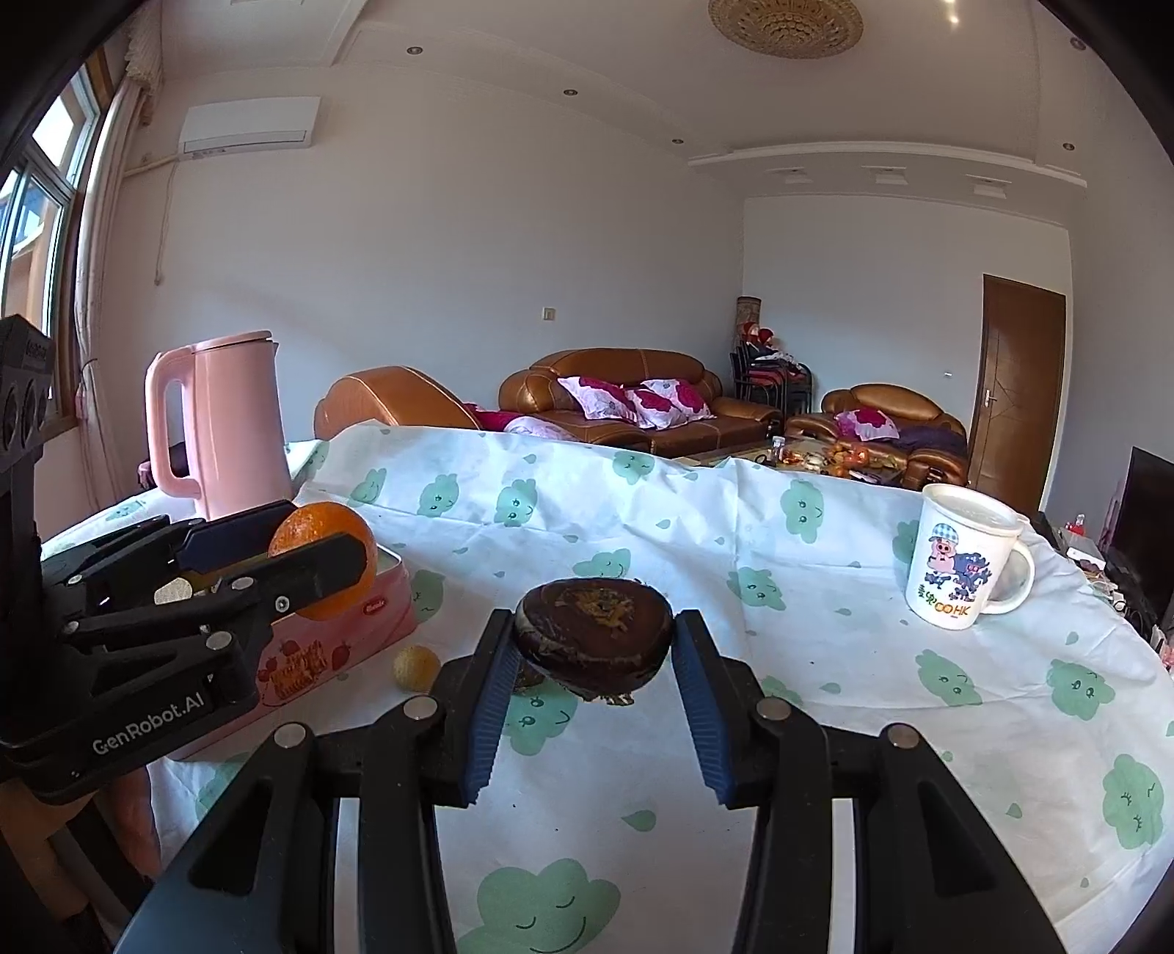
(1) Of the two, the pink kettle @ [234, 439] and the dark brown fruit @ [601, 637], which one is farther back?
Solution: pink kettle
(2) Please give distance of the dark brown fruit @ [601, 637] from the mug @ [968, 534]. (Unit: inches) A rough figure will do.
Solution: 12
(3) What distance separates the mug @ [968, 534] from the camera? (Unit: inches) A rough figure will do.
Solution: 10
(4) Does the dark brown fruit @ [601, 637] measure wider than 0.84 inches across?
Solution: yes
